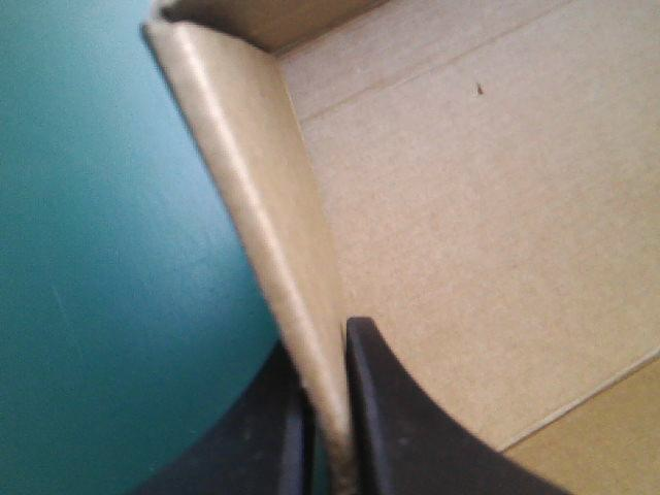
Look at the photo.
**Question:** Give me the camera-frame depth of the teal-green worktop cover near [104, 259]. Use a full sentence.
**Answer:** The teal-green worktop cover near [104, 259] is at a depth of 30.4 cm.

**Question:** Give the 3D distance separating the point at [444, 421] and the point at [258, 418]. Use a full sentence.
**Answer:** The real-world distance between the point at [444, 421] and the point at [258, 418] is approximately 2.8 cm.

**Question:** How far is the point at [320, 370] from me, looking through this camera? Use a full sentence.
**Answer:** The distance from the camera to the point at [320, 370] is 8.4 cm.

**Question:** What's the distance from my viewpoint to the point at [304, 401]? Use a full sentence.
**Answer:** The range from the camera to the point at [304, 401] is 8.4 cm.

